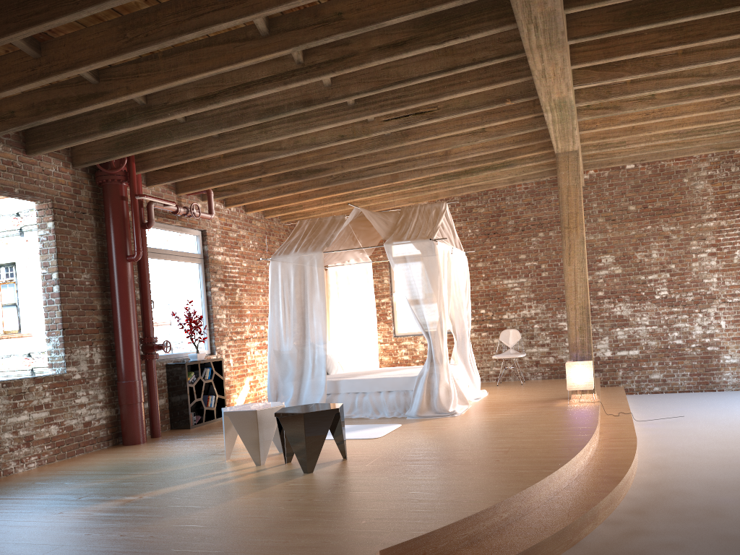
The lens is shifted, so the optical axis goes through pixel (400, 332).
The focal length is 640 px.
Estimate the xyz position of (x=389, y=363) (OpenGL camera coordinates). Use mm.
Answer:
(-213, -552, -11547)

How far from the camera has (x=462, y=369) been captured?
9294 mm

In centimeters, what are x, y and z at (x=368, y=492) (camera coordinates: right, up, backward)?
(-23, -110, -438)

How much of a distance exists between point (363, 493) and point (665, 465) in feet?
9.63

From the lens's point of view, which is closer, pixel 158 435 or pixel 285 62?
pixel 285 62

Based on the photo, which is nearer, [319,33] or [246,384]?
[319,33]

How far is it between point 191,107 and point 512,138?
14.1 feet

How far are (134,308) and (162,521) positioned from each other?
3799mm

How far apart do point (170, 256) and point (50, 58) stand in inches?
154

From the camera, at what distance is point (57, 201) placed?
21.9 ft

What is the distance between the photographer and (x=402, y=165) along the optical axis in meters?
8.84

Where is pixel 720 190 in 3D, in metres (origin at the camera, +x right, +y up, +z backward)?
(4.91, 2.19, -9.83)

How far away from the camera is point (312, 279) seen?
26.5 feet

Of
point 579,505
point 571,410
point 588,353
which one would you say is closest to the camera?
point 579,505

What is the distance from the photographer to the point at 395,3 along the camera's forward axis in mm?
4555

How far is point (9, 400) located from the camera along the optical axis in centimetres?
598

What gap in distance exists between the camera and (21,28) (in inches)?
161

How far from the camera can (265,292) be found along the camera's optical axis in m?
10.7

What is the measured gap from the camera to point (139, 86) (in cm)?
522

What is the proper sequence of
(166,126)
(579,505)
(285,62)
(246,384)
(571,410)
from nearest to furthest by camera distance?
(579,505) < (285,62) < (166,126) < (571,410) < (246,384)

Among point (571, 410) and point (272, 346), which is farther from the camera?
point (272, 346)

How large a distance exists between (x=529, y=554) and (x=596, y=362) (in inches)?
291

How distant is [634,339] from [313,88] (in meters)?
6.72
